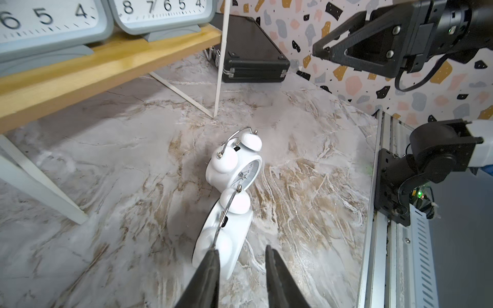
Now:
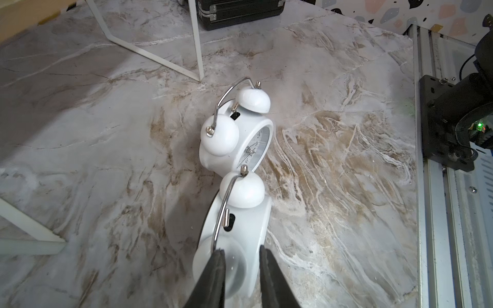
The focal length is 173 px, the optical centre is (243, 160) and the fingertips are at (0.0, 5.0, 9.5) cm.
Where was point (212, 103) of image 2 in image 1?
[219, 136]
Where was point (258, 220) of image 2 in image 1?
[243, 225]
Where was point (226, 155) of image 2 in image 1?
[227, 174]
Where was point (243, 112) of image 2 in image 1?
[242, 147]
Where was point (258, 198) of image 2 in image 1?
[246, 208]
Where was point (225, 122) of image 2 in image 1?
[230, 151]
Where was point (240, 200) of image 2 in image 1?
[234, 207]
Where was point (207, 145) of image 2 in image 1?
[215, 164]
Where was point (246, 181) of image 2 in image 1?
[240, 195]
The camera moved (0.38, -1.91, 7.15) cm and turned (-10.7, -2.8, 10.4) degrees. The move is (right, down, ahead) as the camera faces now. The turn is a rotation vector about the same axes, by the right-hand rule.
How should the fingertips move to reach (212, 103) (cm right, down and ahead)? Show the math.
Match in image 1: (219, 136)
Lens distortion: small
With the camera's turn undone = (219, 136) rotated by (10.7, 2.8, -10.4) degrees = (220, 106)
Shift in x = 220 - 212 = 8 px, too small to triangulate
Depth: about 28.2 cm
Right of the camera: about -5.0 cm
Down from the camera: about -8.6 cm
From the fingertips = (right, down, depth) - fingertips = (-5.0, -8.6, 28.2) - (0.0, 5.0, 9.5) = (-5.0, -13.6, 18.7) cm
Would closing now pinch that exact spot? no
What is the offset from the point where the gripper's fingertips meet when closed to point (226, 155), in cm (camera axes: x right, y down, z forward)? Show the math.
Match in image 1: (227, 174)
Lens distortion: small, but non-square pixels can throw off triangulation
Depth: about 15.9 cm
Right of the camera = (x - centre x) * depth / focal length = (226 - 243) * 15.9 / 173 = -1.6 cm
Down from the camera = (y - centre y) * depth / focal length = (155 - 160) * 15.9 / 173 = -0.5 cm
From the fingertips = (right, down, depth) - fingertips = (-1.6, -0.5, 15.9) - (0.0, 5.0, 9.5) = (-1.6, -5.5, 6.4) cm
Would closing now pinch that exact spot? no
